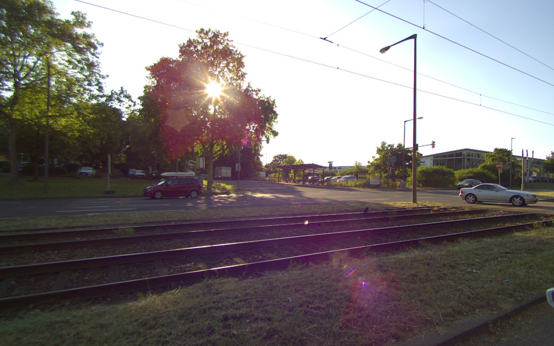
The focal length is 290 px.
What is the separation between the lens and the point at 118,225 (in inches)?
315

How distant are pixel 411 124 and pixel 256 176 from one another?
5700cm

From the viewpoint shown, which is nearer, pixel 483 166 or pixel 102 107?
pixel 102 107

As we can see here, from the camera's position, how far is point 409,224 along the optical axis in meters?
9.20

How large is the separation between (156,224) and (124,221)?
1105 millimetres

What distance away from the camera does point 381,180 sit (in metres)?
45.0

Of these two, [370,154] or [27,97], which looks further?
[370,154]

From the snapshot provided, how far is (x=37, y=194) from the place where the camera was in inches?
838

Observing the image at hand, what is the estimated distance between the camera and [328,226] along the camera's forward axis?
886cm

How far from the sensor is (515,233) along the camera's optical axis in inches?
290

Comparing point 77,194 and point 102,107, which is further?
point 102,107

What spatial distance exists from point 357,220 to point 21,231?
9734 millimetres

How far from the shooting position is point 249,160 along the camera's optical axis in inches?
3119

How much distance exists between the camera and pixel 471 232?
8114 mm

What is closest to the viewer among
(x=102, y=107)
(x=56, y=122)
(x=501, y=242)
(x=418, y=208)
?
(x=501, y=242)

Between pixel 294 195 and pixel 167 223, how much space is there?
16.0 metres

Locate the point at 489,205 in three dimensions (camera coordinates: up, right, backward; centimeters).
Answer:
(-169, 1147, -1550)

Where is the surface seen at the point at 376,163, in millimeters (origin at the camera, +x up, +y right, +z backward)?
(1517, 16253, -47279)

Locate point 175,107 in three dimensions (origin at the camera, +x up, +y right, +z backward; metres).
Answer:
(6.39, -10.37, -29.83)

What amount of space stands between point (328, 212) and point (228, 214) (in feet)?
14.5

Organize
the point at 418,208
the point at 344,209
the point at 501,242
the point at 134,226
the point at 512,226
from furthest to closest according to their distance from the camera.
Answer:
1. the point at 418,208
2. the point at 344,209
3. the point at 512,226
4. the point at 134,226
5. the point at 501,242

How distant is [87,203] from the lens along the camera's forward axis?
51.9ft

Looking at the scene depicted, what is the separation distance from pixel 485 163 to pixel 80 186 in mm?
74072
